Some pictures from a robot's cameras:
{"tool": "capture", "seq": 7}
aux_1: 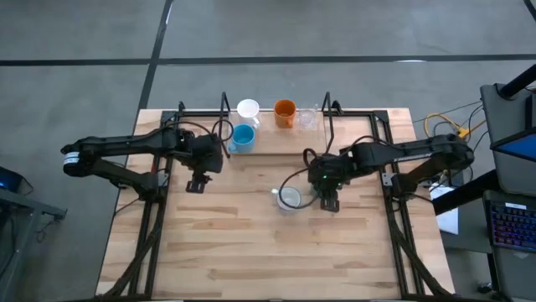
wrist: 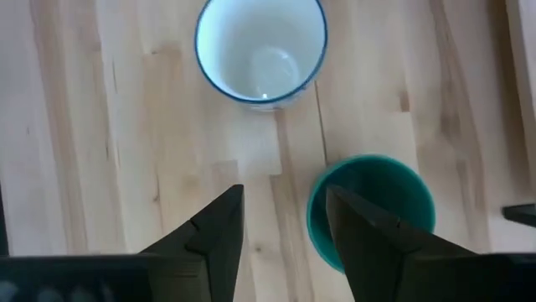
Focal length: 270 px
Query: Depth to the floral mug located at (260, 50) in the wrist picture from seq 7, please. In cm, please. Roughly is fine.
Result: roughly 27 centimeters
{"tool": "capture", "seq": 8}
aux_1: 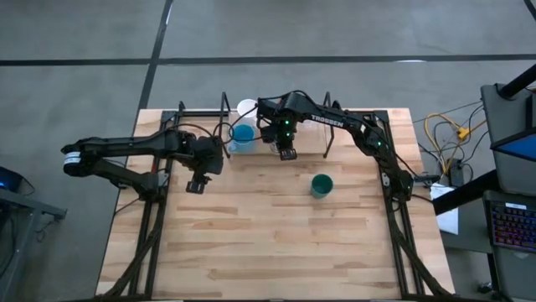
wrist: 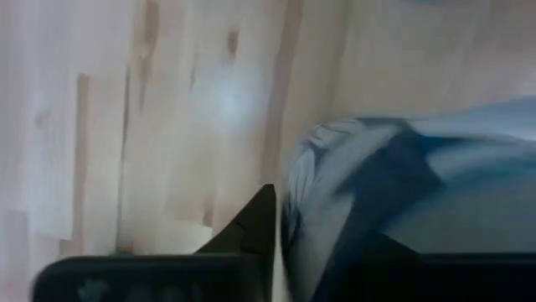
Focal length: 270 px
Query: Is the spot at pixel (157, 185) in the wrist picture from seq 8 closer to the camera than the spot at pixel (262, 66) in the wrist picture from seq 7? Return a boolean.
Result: true
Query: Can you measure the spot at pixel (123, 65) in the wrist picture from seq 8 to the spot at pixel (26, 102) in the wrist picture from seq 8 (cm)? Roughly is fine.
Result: roughly 10 centimeters
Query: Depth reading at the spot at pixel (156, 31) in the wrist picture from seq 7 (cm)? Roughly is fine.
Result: roughly 29 centimeters
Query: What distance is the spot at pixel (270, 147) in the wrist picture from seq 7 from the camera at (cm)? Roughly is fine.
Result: roughly 28 centimeters
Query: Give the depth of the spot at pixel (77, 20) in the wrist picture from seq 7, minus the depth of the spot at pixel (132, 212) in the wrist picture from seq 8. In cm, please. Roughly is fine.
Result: 5 centimeters
